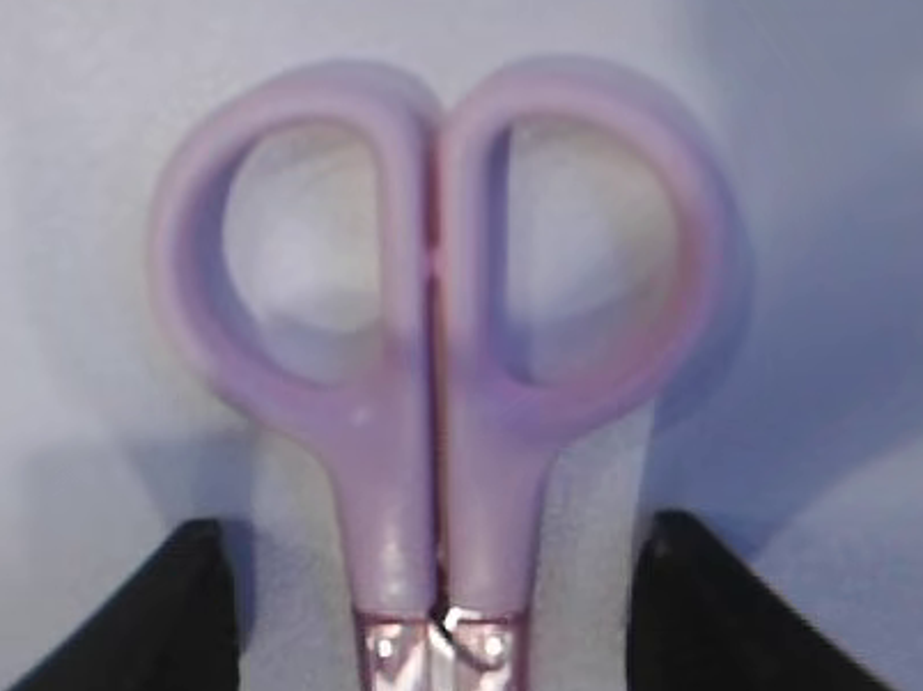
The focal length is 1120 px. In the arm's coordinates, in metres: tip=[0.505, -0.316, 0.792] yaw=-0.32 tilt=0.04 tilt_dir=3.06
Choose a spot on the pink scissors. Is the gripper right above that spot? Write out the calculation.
Pink scissors: at (439, 471)
Where the gripper would land: (428, 549)
Error right in the image ≈ 0.001 m
Error up in the image ≈ 0.012 m
Image right, in the arm's axes = (cos(yaw), sin(yaw)) = (cos(-0.32), sin(-0.32)) = (0.949, -0.315)
Image up, in the arm's axes = (-sin(yaw), cos(yaw)) = (0.315, 0.949)
Move = error right × image right + error up × image up = 0.001 × (0.949, -0.315) + 0.012 × (0.315, 0.949) = (0.005, 0.011) m
New position = tip + move = (0.505, -0.316) + (0.005, 0.011) = (0.510, -0.305) m
Length of the move = √(0.005² + 0.011²) = 0.012 m
Lined up (within 0.02 m)? 0.012 < 0.02, so yes
